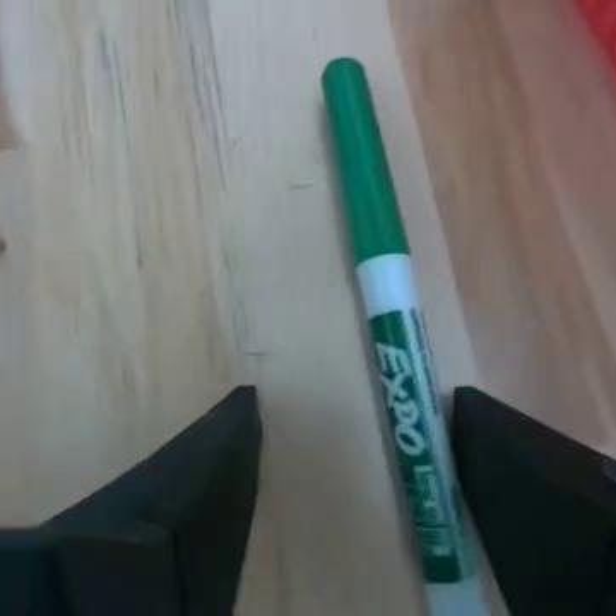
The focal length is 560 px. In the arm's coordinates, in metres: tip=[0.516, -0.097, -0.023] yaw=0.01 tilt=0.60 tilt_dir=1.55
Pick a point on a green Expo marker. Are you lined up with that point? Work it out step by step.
Green Expo marker: at (389, 343)
Where the gripper would land if lowered straight down: (354, 405)
Gap right in the picture ~ 0.003 m
Gap up in the picture ~ 0.009 m
Picture right, in the arm's axes = (cos(yaw), sin(yaw)) = (cos(0.01), sin(0.01)) = (1.000, 0.010)
Picture up, in the arm's axes = (-sin(yaw), cos(yaw)) = (-0.010, 1.000)
Move = gap right * picture right + gap up * picture up = 0.003 * (1.000, 0.010) + 0.009 * (-0.010, 1.000) = (0.003, 0.009) m
Target = tip + move = (0.516, -0.097) + (0.003, 0.009) = (0.519, -0.088) m
Distance to move = sqrt(0.003**2 + 0.009**2) = 0.009 m
Lined up (within 0.02 m)? 0.009 < 0.02, so yes
